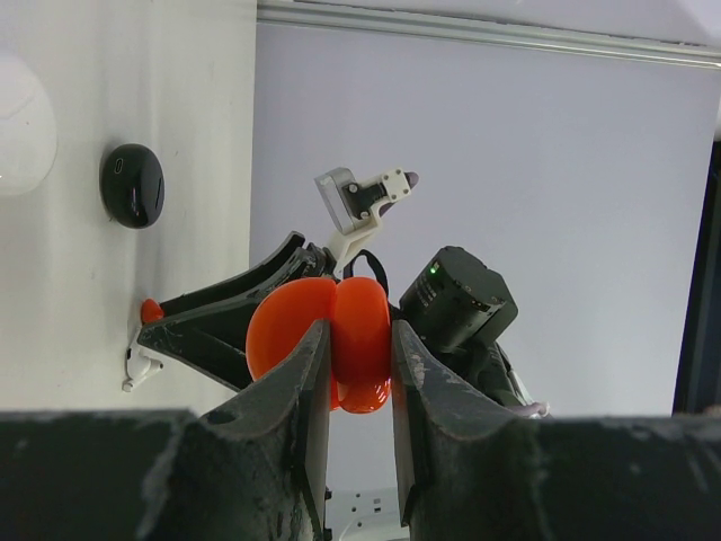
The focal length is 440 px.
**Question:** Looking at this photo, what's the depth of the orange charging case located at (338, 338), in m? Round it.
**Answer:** I'd say 0.14 m.

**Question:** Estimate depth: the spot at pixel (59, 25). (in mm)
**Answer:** 193 mm, roughly.

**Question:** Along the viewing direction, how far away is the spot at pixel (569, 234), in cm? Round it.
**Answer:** Looks like 87 cm.

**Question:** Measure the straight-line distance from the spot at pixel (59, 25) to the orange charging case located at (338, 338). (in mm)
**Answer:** 190 mm

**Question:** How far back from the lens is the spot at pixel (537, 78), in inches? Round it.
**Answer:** Depth: 33 in.

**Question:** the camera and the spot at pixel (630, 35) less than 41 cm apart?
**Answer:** Nope

